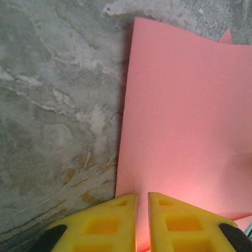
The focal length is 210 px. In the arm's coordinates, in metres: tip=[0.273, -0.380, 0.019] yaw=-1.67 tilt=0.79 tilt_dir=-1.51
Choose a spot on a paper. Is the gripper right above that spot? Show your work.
Paper: pixel (193, 121)
Where the gripper would land: (137, 200)
Error right in the picture ≈ 0.035 m
Error up in the picture ≈ 0.033 m
Picture right, in the arm's axes = (cos(yaw), sin(yaw)) = (cos(-1.67), sin(-1.67)) = (-0.099, -0.995)
Picture up, in the arm's axes = (-sin(yaw), cos(yaw)) = (0.995, -0.099)
Move = error right * picture right + error up * picture up = 0.035 * (-0.099, -0.995) + 0.033 * (0.995, -0.099) = (0.029, -0.038) m
Target = tip + move = (0.273, -0.380) + (0.029, -0.038) = (0.302, -0.418) m
Distance to move = sqrt(0.029^2 + (-0.038)^2) = 0.048 m
Lined up (within 0.02 m)? 0.048 >= 0.02, so no
